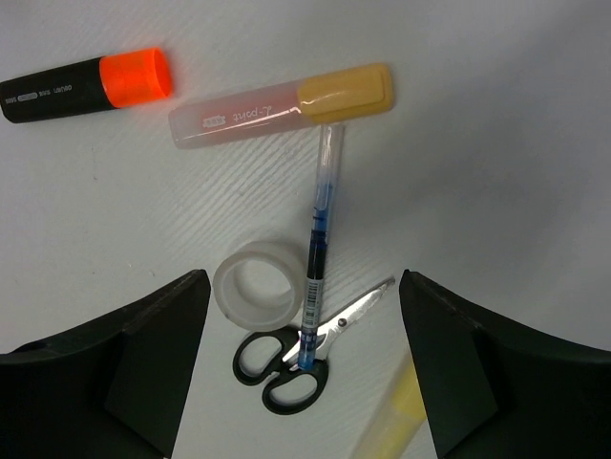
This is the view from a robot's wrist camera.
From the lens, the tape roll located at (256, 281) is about 22.8 cm away.
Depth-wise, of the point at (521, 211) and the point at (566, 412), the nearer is the point at (566, 412).
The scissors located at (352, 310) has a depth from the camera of 22.2 cm.
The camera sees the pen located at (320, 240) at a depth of 20.8 cm.
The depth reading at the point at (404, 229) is 20.6 cm.
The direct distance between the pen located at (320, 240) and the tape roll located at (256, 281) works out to 5.0 cm.
